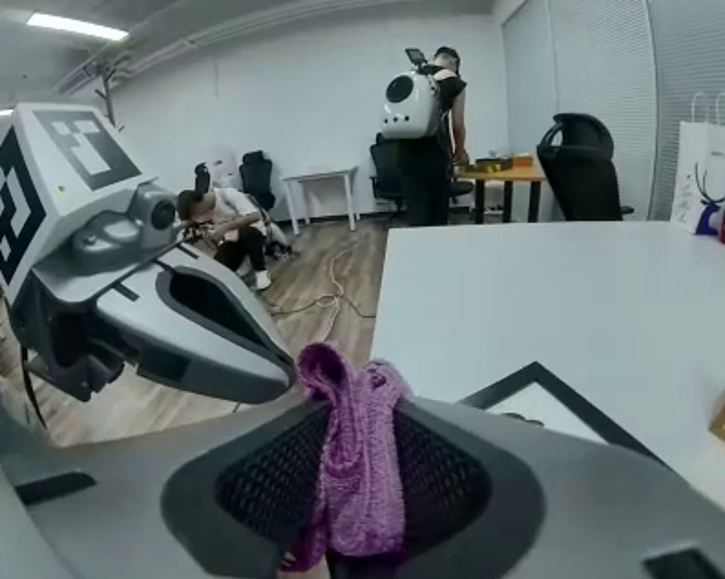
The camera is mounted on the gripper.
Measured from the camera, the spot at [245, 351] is 0.130 m away.
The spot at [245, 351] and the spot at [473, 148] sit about 3.670 m from each other.
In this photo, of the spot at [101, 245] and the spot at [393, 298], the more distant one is the spot at [393, 298].
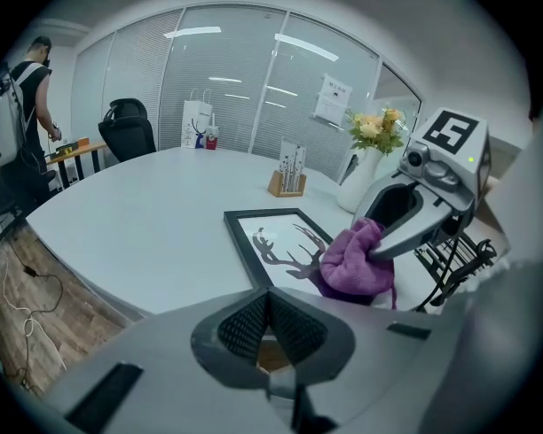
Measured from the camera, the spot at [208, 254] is 0.138 m away.
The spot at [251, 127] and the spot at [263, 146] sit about 0.221 m from each other.
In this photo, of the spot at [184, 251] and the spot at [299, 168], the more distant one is the spot at [299, 168].
